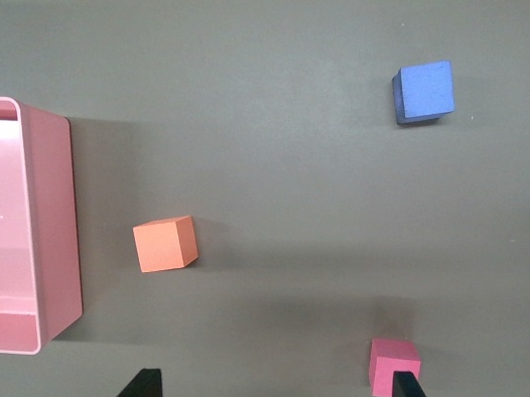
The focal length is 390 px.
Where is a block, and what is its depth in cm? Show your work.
Pixel: (166, 247)
Opposite edges: (137, 249), (195, 239)
Size in the image = sqrt((195 - 137)**2 + (249 - 239)**2) = 59 px
Actual size ~ 7.8 cm
Depth = focal length * actual size / size in the image = 390 * 7.8 / 59 = 51.6 cm
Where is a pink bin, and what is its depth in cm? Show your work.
Pixel: (45, 240)
Opposite edges: (30, 107), (30, 353)
Size in the image = 353 - 107 = 246 px
Actual size ~ 31.4 cm
Depth = focal length * actual size / size in the image = 390 * 31.4 / 246 = 49.8 cm
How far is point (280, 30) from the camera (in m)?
0.516
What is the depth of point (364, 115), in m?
0.527
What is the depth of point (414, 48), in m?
0.509
